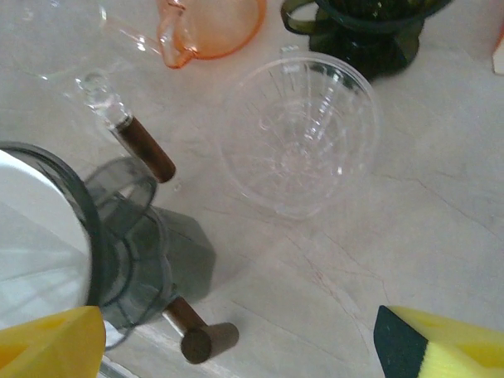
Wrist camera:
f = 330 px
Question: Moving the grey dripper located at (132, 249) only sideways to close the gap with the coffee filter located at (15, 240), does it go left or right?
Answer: left

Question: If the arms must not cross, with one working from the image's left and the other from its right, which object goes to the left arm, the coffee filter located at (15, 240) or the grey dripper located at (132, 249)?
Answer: the coffee filter

